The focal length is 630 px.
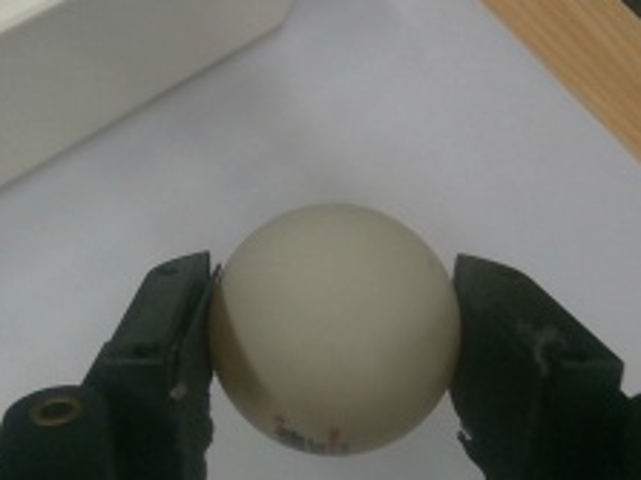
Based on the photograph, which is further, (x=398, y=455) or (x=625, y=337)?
(x=625, y=337)

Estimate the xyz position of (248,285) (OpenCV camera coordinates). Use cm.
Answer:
(-1.1, 0.7, 9.2)

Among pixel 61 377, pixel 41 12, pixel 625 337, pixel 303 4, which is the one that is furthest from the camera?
pixel 303 4

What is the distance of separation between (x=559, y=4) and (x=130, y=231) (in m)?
0.291

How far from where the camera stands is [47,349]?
0.246 meters

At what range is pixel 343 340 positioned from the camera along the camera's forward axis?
0.086 metres

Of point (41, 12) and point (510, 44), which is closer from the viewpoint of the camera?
point (41, 12)

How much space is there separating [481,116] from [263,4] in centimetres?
12.4

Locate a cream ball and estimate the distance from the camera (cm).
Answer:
[331,326], 8.7 cm

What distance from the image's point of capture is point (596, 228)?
320 mm

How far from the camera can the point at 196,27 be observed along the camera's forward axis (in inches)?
10.29

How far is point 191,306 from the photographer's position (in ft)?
0.296

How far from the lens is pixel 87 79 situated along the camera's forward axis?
0.238 meters

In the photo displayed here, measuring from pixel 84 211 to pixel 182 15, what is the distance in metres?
0.093

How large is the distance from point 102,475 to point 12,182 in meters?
0.244

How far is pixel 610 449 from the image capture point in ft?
0.245

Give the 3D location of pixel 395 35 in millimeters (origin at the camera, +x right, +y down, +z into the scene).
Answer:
(38, -106, 336)

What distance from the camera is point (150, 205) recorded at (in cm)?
27.7
